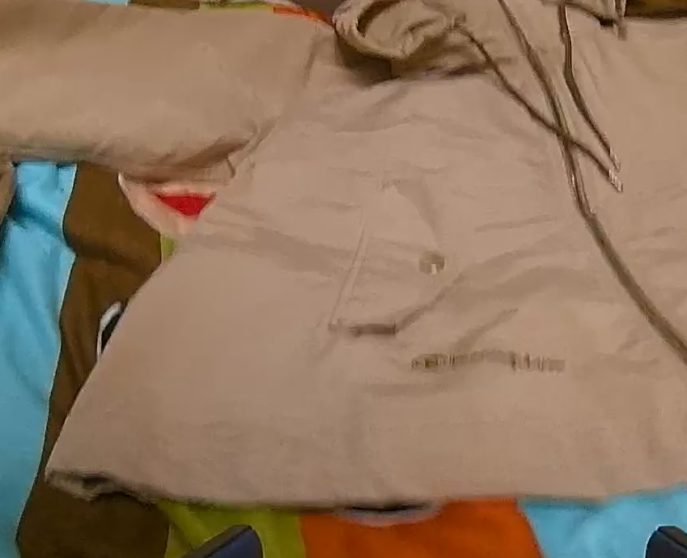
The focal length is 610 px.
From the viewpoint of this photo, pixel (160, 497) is 231 mm away.
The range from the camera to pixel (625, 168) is 463 mm.
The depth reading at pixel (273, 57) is 546 mm.
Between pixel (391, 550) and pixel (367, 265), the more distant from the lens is pixel (367, 265).
